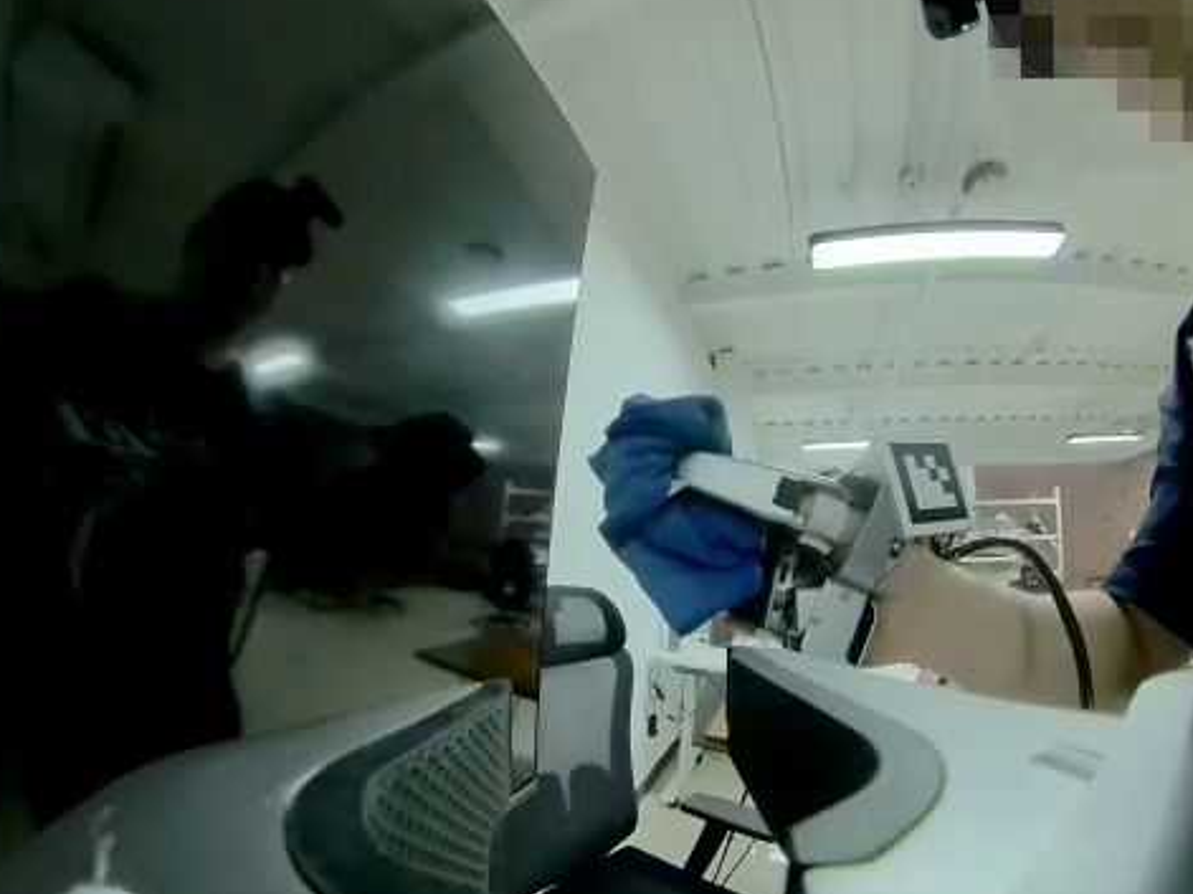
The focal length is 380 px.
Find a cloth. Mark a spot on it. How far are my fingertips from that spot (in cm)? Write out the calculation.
Where the fingertips would meet: pixel (643, 654), depth ≈ 11.0 cm
Cloth: pixel (662, 507), depth ≈ 23.1 cm
Ahead = object depth - fingertip depth = 23.1 - 11.0 = 12.1 cm
Right of the fingertips ≈ 2.0 cm
Down from the fingertips ≈ -3.6 cm
Total distance = √(ahead² + right² + down²) = √(12.1² + 2.0² + (-3.6)²) = 12.8 cm
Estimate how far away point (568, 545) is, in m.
1.118
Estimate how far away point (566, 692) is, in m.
0.788
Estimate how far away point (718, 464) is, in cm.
22.4
